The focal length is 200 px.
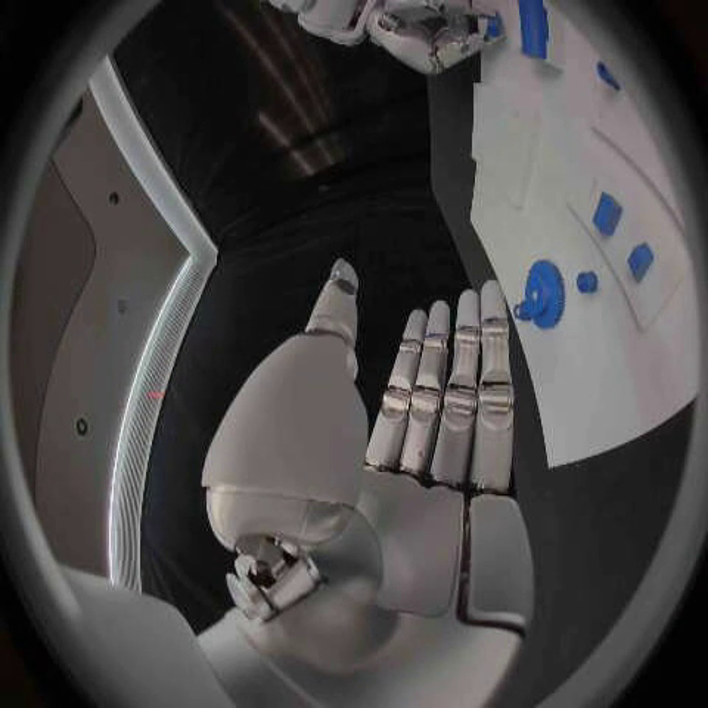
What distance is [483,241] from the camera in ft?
1.05

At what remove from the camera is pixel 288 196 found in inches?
42.47

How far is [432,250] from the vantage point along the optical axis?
0.80 m

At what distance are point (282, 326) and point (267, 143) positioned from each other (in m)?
0.86

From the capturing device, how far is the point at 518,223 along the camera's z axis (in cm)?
19.1

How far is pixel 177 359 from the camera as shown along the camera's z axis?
1.05 metres

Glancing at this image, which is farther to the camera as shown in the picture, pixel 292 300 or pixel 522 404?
pixel 292 300

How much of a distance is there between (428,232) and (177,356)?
5.450ft

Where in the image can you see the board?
(590, 384)

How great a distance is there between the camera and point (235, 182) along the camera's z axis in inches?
38.42

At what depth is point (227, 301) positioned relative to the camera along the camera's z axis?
42.17 inches

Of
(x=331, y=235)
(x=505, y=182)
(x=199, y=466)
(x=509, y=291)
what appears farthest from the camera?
(x=331, y=235)

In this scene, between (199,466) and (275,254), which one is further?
(275,254)

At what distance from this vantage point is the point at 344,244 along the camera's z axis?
95.2 centimetres

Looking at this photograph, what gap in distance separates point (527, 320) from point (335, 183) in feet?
3.81

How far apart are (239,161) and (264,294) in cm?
72.8

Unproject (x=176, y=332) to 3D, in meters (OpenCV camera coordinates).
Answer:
(-1.249, -0.122, 1.053)

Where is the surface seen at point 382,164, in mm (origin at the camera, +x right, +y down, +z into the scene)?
(148, -829, 896)
